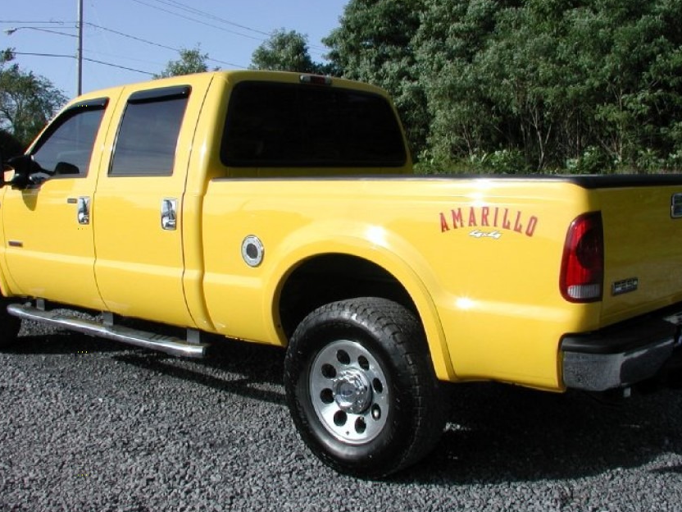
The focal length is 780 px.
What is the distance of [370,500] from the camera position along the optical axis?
11.3ft

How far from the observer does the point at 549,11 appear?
75.8 ft

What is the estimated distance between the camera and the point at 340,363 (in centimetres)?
378

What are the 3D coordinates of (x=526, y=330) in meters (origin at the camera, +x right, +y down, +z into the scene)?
(0.74, 0.29, 3.12)

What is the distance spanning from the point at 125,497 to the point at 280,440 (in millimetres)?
937

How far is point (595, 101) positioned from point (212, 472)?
59.5ft

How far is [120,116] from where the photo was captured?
199 inches

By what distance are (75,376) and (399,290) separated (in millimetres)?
2523

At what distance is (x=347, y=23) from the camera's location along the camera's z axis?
28691mm

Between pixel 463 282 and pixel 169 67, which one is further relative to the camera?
pixel 169 67

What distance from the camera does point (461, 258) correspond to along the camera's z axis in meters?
3.27

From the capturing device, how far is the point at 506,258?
3149 mm

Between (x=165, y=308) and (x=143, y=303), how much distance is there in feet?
0.66

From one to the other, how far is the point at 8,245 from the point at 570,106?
17438 millimetres

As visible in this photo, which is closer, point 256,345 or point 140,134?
point 140,134

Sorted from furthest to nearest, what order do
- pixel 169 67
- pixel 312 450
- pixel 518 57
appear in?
1. pixel 169 67
2. pixel 518 57
3. pixel 312 450

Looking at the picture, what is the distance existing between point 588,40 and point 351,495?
1819cm

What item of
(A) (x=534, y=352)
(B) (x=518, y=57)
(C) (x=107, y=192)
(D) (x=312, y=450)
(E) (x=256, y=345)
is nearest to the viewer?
(A) (x=534, y=352)

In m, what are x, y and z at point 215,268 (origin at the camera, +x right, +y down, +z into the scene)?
(-0.68, 0.07, 4.24)

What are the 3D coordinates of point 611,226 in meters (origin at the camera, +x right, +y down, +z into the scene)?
(1.08, -0.12, 3.13)

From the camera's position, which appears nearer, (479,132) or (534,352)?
(534,352)

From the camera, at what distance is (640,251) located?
3.33m

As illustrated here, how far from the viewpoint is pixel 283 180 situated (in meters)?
3.93
